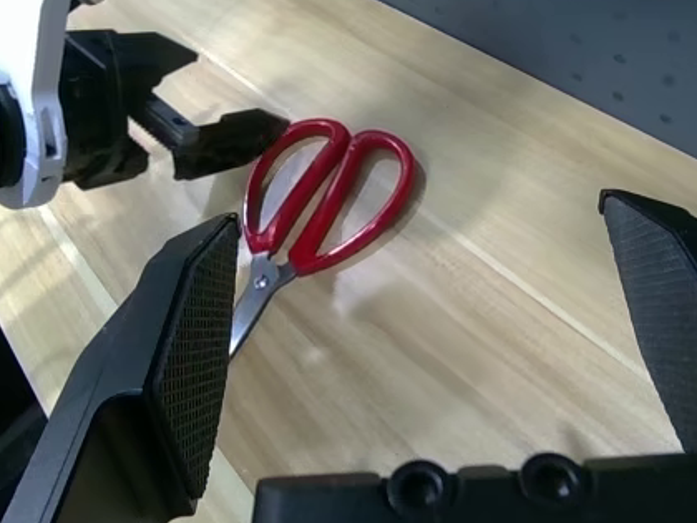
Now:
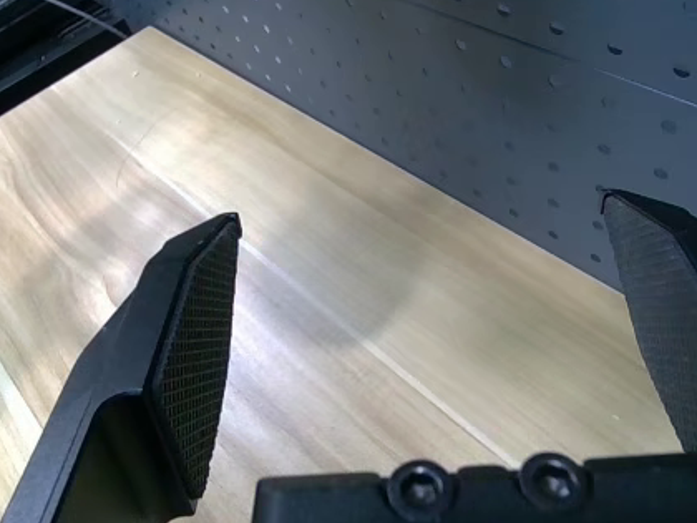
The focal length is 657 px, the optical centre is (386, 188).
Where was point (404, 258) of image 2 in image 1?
[494, 148]
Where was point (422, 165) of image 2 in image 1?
[511, 49]
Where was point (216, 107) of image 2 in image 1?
out of view
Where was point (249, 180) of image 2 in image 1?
[323, 72]
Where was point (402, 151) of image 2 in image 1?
[489, 35]
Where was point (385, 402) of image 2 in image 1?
[481, 297]
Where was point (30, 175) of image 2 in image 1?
hidden
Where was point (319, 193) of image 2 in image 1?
[398, 83]
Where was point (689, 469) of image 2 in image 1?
on the gripper
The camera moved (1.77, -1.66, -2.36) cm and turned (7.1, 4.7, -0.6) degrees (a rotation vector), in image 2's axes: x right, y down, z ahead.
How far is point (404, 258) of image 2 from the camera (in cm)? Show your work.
Match in image 1: (494, 148)
Lens distortion: small
Without the rotation = (494, 148) rotated by (-7.1, -4.7, 0.6) degrees = (439, 230)
Parallax in x = 439 - 404 = 35 px
Pixels from centre = 439 - 386 = 53 px
Depth = (focal length * move right - pixels from centre * move ahead) / parallax = (657 * 1.77 - 53 * (-2.36)) / 35 = (1162.89 - (-125.08)) / 35 = 1287.97 / 35 = 36.8 cm
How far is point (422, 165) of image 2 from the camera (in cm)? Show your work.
Match in image 1: (511, 49)
Lens distortion: small
Without the rotation = (511, 49) rotated by (-7.1, -4.7, 0.6) degrees = (455, 134)
Parallax in x = 455 - 422 = 33 px
Pixels from centre = 455 - 386 = 69 px
Depth = (focal length * move right - pixels from centre * move ahead) / parallax = (657 * 1.77 - 69 * (-2.36)) / 33 = (1162.89 - (-162.84)) / 33 = 1325.73 / 33 = 40.2 cm
